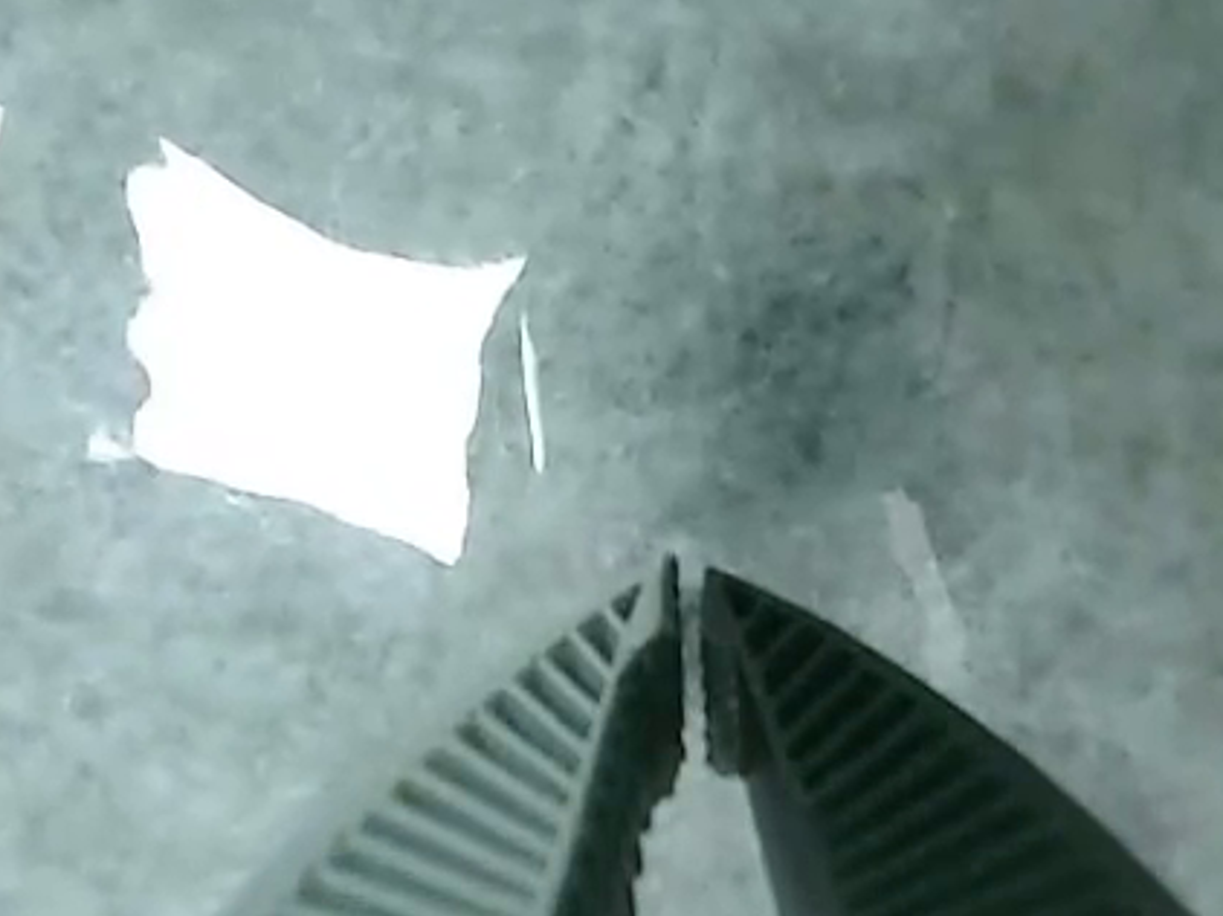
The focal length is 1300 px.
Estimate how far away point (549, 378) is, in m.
0.121
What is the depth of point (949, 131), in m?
0.113
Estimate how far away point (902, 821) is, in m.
0.092
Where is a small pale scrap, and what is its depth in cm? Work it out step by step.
Location: (311, 366)
Endpoints: (147, 300), (477, 409)
Apparent size = sqrt((477 - 147)^2 + (409 - 300)^2) = 348 px
Real size: about 3.1 cm
Depth = focal length * real size / apparent size = 1300 * 3.1 / 348 = 11.6 cm
